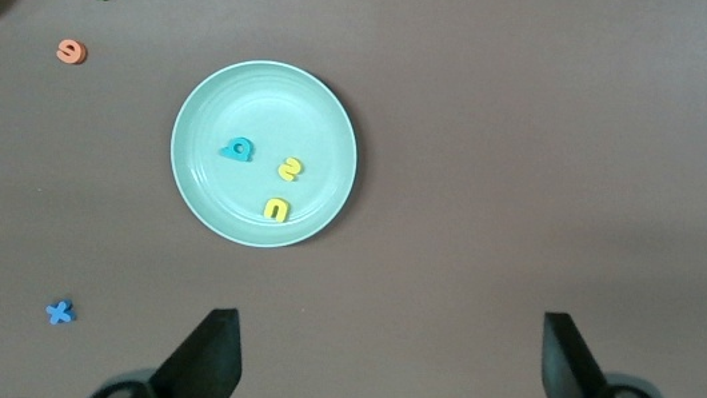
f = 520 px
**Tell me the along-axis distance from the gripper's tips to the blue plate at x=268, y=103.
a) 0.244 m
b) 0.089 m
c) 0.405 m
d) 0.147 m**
c)

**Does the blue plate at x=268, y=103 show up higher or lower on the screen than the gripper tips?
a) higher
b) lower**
a)

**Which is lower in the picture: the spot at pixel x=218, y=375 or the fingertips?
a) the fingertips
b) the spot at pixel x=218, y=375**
b)

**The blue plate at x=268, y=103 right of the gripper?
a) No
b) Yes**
a)

